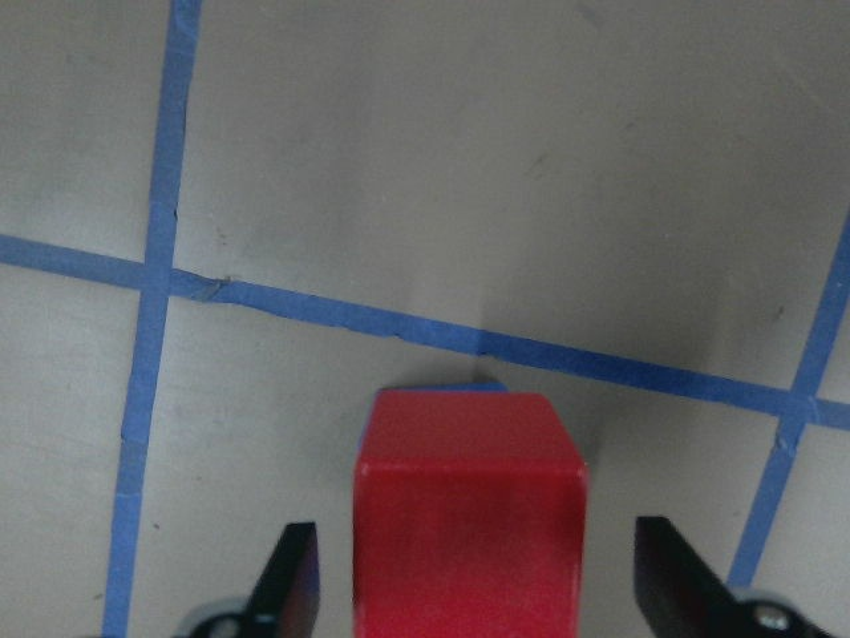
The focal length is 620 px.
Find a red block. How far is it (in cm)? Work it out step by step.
Pixel: (470, 479)
Edges: (354, 513), (583, 517)
Size in the image = sqrt((583 - 354)**2 + (517 - 513)**2) = 229 px
Real size ~ 4.7 cm
Depth = focal length * real size / size in the image = 620 * 4.7 / 229 = 12.7 cm
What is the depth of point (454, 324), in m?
0.22
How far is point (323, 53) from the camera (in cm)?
20.3
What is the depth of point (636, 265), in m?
0.22
